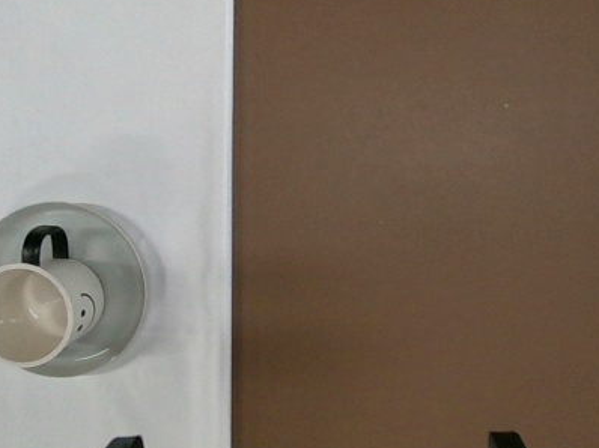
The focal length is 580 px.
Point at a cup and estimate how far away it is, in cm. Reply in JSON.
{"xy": [32, 305], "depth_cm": 60.6}
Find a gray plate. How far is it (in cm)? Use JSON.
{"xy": [100, 244], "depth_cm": 60.5}
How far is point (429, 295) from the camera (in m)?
0.616
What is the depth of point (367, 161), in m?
0.605
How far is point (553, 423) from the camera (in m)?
0.626
